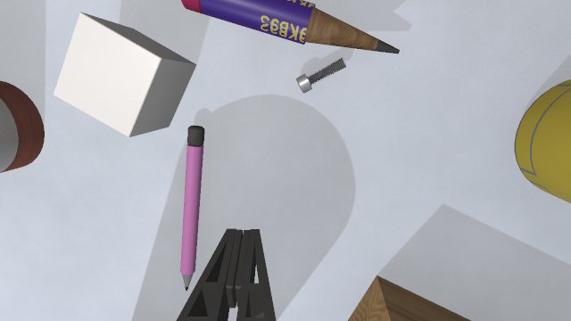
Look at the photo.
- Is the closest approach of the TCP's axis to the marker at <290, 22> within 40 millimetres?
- no
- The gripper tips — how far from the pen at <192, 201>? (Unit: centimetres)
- 6.7 centimetres
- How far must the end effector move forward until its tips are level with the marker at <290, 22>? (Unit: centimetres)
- 6.6 centimetres
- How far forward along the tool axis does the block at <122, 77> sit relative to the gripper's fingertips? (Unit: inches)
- 1.9 inches
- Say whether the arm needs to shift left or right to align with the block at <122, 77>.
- left
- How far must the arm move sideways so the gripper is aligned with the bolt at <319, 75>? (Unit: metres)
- 0.028 metres right
